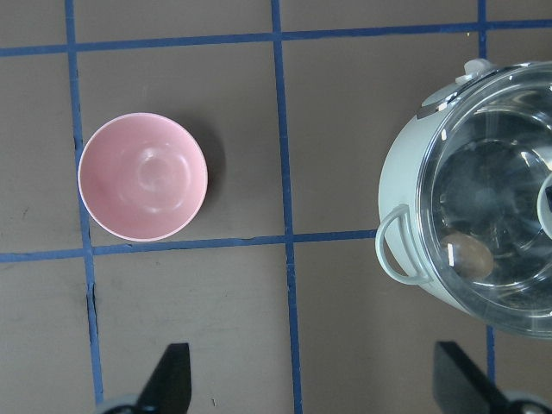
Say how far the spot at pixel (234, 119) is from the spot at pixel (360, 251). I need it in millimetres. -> 217 millimetres
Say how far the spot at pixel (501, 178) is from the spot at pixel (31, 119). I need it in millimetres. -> 544 millimetres
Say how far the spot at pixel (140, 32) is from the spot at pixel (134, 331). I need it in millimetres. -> 354 millimetres
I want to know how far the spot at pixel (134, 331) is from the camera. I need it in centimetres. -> 48.0 centimetres
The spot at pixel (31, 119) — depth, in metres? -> 0.466 metres
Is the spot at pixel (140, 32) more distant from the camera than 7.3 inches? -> yes
